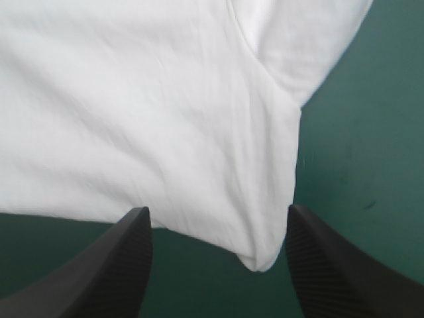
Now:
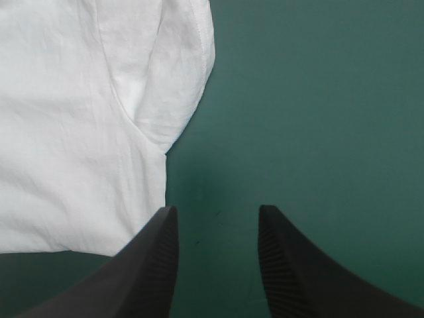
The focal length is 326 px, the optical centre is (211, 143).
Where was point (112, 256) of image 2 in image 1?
[218, 244]
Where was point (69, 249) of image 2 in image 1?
[166, 227]
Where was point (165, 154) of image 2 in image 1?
[301, 108]
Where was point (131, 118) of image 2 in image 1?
[254, 50]
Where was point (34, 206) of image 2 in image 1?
[125, 167]
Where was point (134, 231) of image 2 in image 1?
[249, 216]
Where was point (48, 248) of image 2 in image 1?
hidden
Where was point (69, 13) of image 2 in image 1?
out of view
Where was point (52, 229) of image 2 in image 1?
[145, 199]
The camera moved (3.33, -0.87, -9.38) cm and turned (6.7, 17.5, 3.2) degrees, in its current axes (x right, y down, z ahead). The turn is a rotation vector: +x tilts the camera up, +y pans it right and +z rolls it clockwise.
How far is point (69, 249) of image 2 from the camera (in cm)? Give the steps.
Same point in image 1: (166, 227)
Lens distortion: small
With the camera's turn undone = (166, 227) rotated by (-6.7, -17.5, -3.2) degrees = (59, 286)
Disparity in y = 286 − 249 = 37 px
Pixels from centre = 286 − 143 = 143 px
Depth = (focal length × move down − pixels from centre × move ahead) ÷ disparity = (326 × (-0.87) − 143 × (-9.38)) ÷ 37 = (-283.62 − (-1341.34)) ÷ 37 = 1057.72 ÷ 37 = 28.6 cm
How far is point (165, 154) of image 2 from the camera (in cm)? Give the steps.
Same point in image 1: (301, 108)
Lens distortion: small
With the camera's turn undone = (301, 108) rotated by (-6.7, -17.5, -3.2) degrees = (198, 145)
Disparity in x = 198 − 165 = 33 px
Pixels from centre = 198 − 211 = -13 px
Depth = (focal length × move right − pixels from centre × move ahead) ÷ disparity = (326 × 3.33 − (-13) × (-9.38)) ÷ 33 = (1085.58 − 121.94) ÷ 33 = 963.64 ÷ 33 = 29.2 cm
